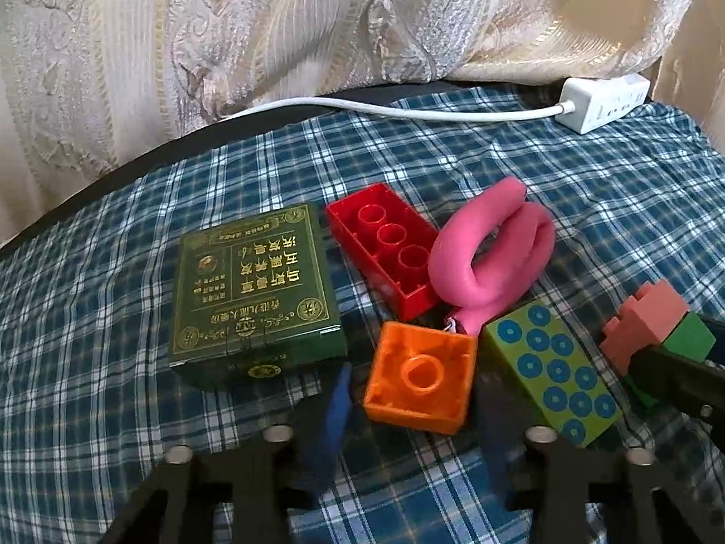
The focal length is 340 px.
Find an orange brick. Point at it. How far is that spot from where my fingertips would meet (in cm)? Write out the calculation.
Where the fingertips would meet: pixel (407, 368), depth ≈ 13.1 cm
Orange brick: pixel (423, 370), depth ≈ 10.8 cm
Ahead = object depth − fingertip depth = 10.8 − 13.1 = -2.3 cm
Right of the fingertips ≈ 0.5 cm
Down from the fingertips ≈ -0.5 cm
Straight-line distance = √(ahead² + right² + down²) = √((-2.3)² + 0.5² + (-0.5)²) = 2.4 cm
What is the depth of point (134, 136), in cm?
21.4
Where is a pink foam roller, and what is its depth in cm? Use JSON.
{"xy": [482, 292], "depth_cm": 12.0}
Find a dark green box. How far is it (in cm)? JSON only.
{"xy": [256, 312], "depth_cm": 11.0}
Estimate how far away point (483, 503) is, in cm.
9.9
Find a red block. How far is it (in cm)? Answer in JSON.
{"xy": [650, 314], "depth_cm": 11.0}
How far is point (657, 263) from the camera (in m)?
0.166
